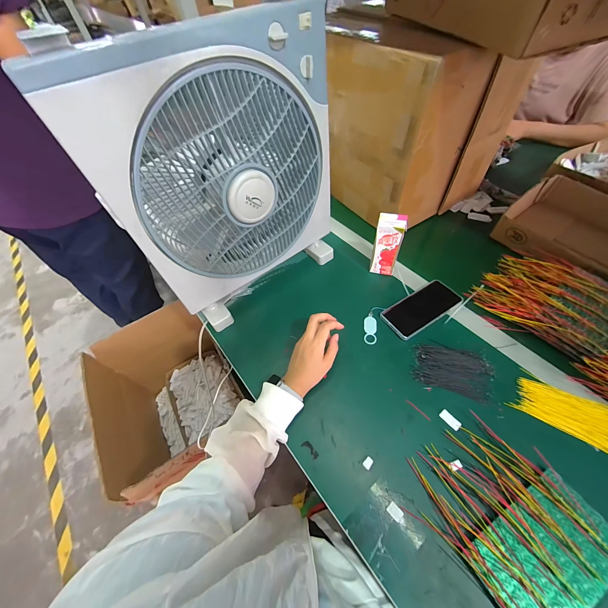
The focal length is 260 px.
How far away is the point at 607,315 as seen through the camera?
0.444 meters

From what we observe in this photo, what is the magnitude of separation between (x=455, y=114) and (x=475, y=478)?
0.609m

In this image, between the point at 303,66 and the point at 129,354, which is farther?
the point at 129,354

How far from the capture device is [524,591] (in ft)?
0.969

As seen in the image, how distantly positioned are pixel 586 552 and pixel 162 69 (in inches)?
28.92

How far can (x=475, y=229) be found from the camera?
0.696 meters

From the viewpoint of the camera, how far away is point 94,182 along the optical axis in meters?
0.313

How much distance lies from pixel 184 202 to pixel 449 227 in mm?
694

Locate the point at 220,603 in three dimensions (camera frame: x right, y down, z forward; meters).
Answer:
(-0.056, 0.202, 0.177)

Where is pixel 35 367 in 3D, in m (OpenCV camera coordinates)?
(-1.367, 0.321, 1.331)

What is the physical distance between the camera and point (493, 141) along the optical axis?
602 mm

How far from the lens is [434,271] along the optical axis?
0.817 m

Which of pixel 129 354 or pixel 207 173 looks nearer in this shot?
pixel 207 173

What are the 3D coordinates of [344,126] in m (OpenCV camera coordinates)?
(0.094, -0.411, 0.606)

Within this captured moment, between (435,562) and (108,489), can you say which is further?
(108,489)

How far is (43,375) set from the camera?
4.292 ft

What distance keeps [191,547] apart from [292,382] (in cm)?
23.7

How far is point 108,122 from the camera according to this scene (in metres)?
0.286

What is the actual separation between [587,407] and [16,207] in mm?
1239

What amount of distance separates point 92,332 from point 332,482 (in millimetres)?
1600

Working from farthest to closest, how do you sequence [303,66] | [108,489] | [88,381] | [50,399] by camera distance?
[50,399], [88,381], [108,489], [303,66]

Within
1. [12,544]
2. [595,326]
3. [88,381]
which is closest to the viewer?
[595,326]

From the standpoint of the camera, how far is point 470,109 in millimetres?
502
